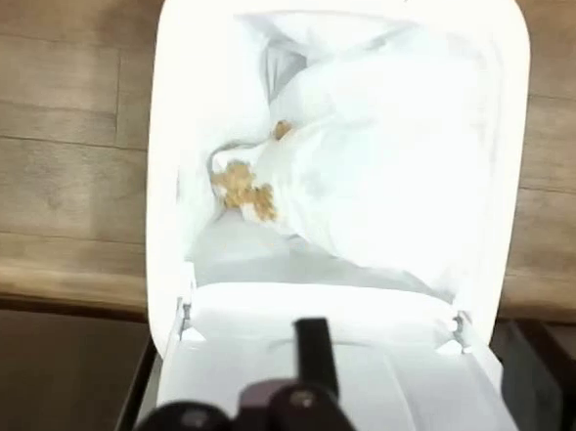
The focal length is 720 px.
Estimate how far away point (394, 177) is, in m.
0.719
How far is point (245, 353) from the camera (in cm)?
60.0
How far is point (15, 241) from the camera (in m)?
1.176
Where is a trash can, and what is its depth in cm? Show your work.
Position in the image: (167, 162)
Endpoints: (145, 250), (513, 222)
Apparent size = √((513 − 145)² + (250 − 222)²) = 369 px
Actual size ≈ 32.7 cm
Depth = focal length × actual size / apparent size = 720 × 32.7 / 369 = 63.8 cm
